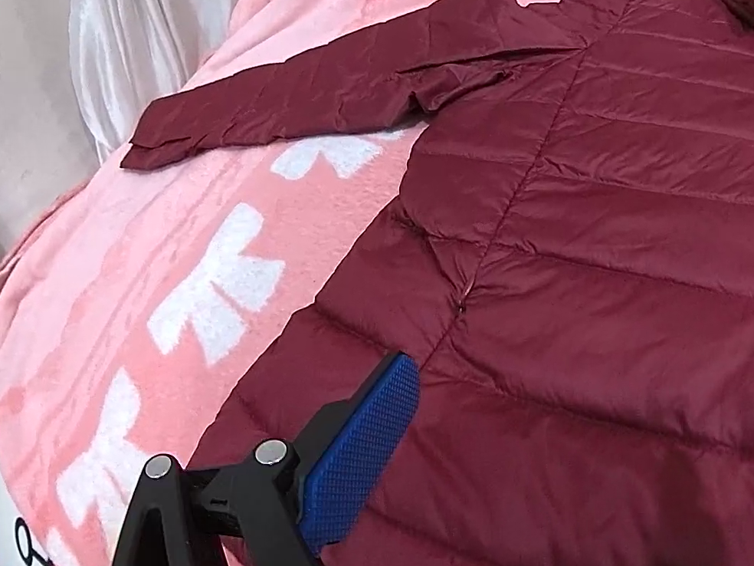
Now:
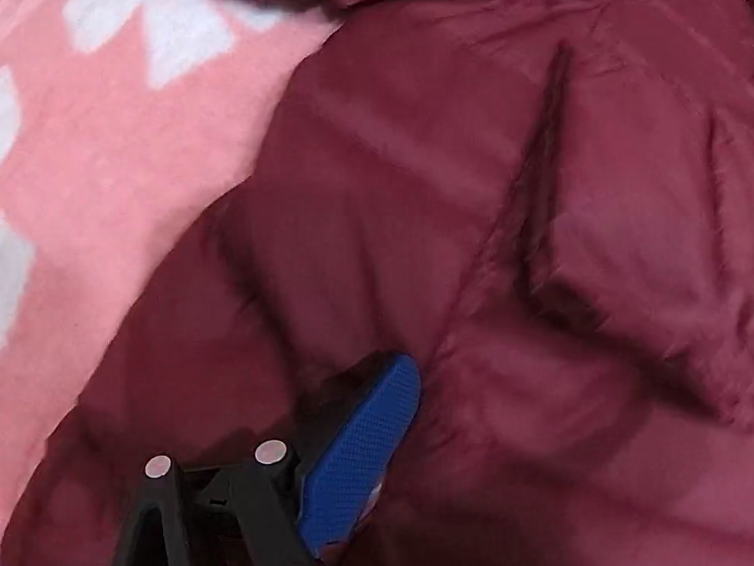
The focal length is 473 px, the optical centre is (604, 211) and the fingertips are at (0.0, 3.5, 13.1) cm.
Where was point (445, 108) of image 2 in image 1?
[493, 130]
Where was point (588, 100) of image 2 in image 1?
[580, 101]
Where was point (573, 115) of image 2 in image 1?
[571, 112]
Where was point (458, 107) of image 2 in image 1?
[500, 127]
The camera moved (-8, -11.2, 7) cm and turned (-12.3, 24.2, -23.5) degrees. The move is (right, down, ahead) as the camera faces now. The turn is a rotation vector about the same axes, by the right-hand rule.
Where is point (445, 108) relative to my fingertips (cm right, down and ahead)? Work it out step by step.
In image 1: (493, 130)
Lens distortion: small
With the camera's turn undone = (493, 130) rotated by (12.3, -24.2, 23.5) degrees = (312, -108)
Disparity in y = -108 − 108 = -216 px
Pixels from centre = -108 − 211 = -319 px
Depth = (focal length × move down − pixels from centre × move ahead) / disparity = (473 × (-11.2) − (-319) × 7) / (-216) = (-5297.6 − (-2233)) / (-216) = -3064.6 / (-216) = 14.2 cm
Right of the camera ≈ -5.0 cm
Down from the camera ≈ -3.3 cm
Offset = (right, down, depth) − fingertips = (-5.0, -3.3, 14.2) − (0.0, 3.5, 13.1) = (-5.0, -6.8, 1.1) cm
Would the fingertips close on that exact spot? no
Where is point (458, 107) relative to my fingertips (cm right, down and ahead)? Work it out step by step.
In image 1: (500, 127)
Lens distortion: small
With the camera's turn undone = (500, 127) rotated by (12.3, -24.2, 23.5) degrees = (323, -106)
Disparity in y = -106 − 107 = -213 px
Pixels from centre = -106 − 211 = -317 px
Depth = (focal length × move down − pixels from centre × move ahead) / disparity = (473 × (-11.2) − (-317) × 7) / (-213) = (-5297.6 − (-2219)) / (-213) = -3078.6 / (-213) = 14.5 cm
Right of the camera ≈ -4.7 cm
Down from the camera ≈ -3.4 cm
Offset = (right, down, depth) − fingertips = (-4.7, -3.4, 14.5) − (0.0, 3.5, 13.1) = (-4.7, -6.9, 1.4) cm
Would the fingertips close on that exact spot? no
